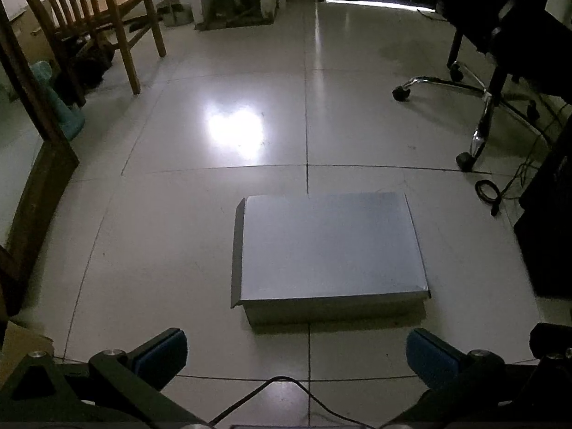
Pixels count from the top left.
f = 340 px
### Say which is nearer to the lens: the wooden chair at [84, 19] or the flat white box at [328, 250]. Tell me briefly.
The flat white box is the nearer one.

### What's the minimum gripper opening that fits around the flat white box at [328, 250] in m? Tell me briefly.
0.267 metres, roughly.

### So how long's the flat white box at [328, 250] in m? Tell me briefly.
Best guess, 0.375 metres.

